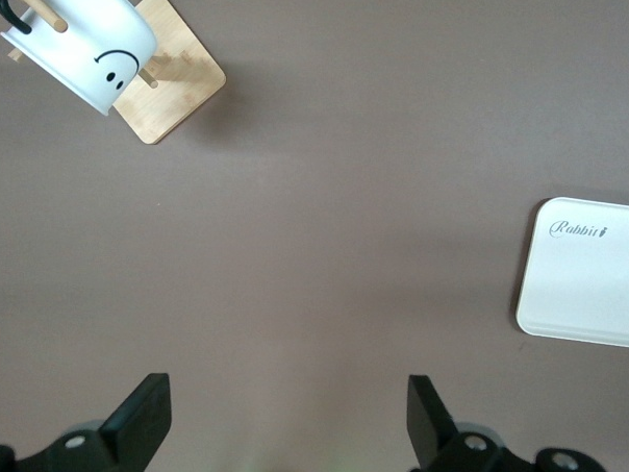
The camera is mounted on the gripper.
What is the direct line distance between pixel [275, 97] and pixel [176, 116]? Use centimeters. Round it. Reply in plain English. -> My estimate is 15 centimeters.
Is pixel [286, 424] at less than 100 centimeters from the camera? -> yes
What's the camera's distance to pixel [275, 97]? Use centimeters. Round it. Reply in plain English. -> Its depth is about 61 centimeters.
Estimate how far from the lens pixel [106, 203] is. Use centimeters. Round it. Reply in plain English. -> 63 centimeters from the camera.
